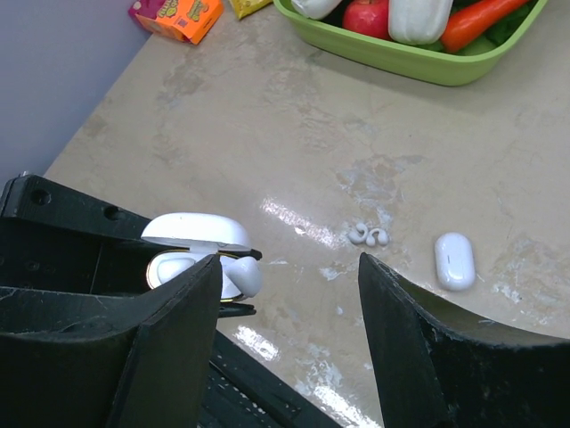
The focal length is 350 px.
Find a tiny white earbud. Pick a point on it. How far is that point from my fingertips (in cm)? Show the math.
Where the fingertips would meet: at (288, 261), depth ~ 14.9 cm
Tiny white earbud: at (244, 272), depth ~ 16.2 cm
Ahead = object depth - fingertip depth = 16.2 - 14.9 = 1.3 cm
Right of the fingertips ~ -2.1 cm
Down from the fingertips ~ 0.6 cm
Total distance = sqrt(ahead**2 + right**2 + down**2) = sqrt(1.3**2 + (-2.1)**2 + 0.6**2) = 2.5 cm
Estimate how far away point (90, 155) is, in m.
0.623
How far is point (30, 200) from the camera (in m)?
0.160
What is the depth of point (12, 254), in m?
0.162
